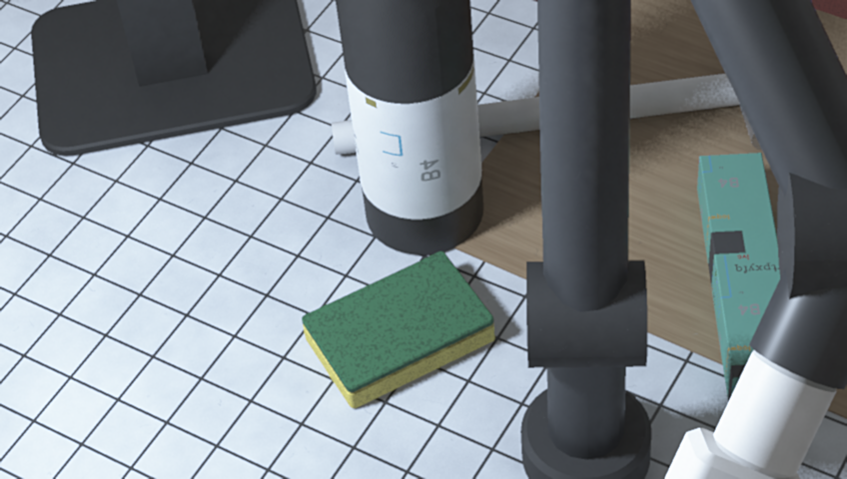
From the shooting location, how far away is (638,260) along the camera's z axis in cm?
105.4

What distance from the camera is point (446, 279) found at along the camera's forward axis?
4.111ft

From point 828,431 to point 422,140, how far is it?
1.088 feet

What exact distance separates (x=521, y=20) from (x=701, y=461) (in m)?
0.69

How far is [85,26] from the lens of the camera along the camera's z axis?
4.838ft

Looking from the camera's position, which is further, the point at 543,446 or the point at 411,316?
the point at 411,316

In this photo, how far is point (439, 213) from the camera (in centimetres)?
126.7

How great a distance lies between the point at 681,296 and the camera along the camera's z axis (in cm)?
125.8

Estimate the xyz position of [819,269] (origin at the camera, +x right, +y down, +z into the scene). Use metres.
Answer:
(0.179, 0.014, 0.811)

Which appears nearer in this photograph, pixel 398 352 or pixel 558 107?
pixel 558 107

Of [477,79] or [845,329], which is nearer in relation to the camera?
[845,329]

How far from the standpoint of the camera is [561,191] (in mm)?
988

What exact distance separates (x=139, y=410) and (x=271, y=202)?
0.668ft

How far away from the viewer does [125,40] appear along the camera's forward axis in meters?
1.46

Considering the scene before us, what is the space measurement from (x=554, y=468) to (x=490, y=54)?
1.381 feet

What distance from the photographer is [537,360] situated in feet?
3.44

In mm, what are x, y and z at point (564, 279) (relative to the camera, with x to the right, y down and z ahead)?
(81, 23, 1023)
